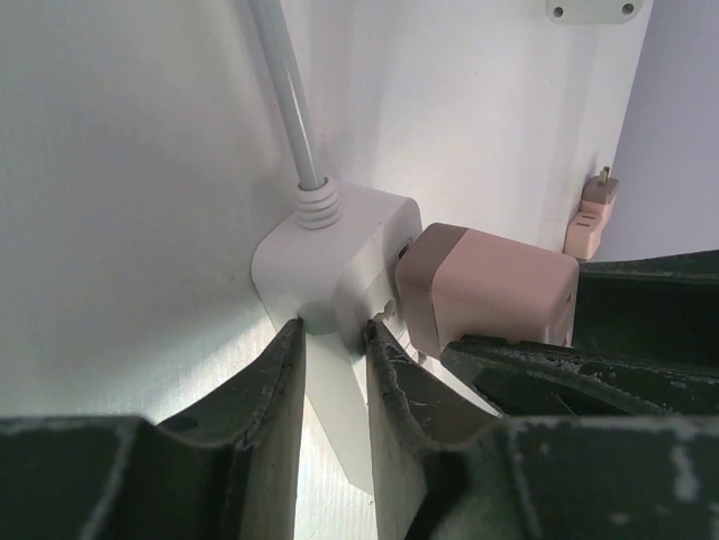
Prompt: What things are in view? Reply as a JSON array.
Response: ["white power strip", "light grey cable", "pink plug-in adapter", "small pink plug", "white surface", "dark gripper fingers"]

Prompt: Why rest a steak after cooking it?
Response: So it keeps its juices

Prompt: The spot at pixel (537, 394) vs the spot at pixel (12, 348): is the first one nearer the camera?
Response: No.

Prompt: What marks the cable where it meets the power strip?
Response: Raised rings

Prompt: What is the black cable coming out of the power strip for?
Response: The cable coming out of the power strip isn't black; it's light grey or white, and it looks like its power cord.

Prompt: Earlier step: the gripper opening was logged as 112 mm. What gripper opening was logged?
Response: 112 mm

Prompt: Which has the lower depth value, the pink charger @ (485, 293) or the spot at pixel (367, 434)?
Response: The pink charger @ (485, 293).

